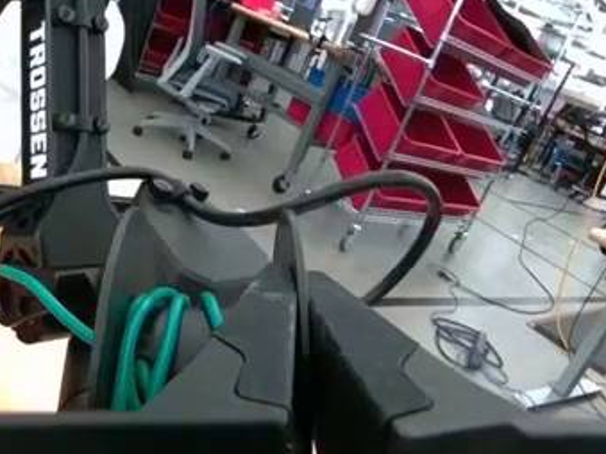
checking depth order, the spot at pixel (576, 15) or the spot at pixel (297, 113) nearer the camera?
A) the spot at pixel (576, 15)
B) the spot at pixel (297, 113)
B
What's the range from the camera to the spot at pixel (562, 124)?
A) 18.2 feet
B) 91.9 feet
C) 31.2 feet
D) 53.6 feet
A
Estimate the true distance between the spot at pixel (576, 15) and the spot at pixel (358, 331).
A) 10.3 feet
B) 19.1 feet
B
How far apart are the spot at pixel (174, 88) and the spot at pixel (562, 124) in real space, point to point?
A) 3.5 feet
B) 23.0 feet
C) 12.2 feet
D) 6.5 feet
C
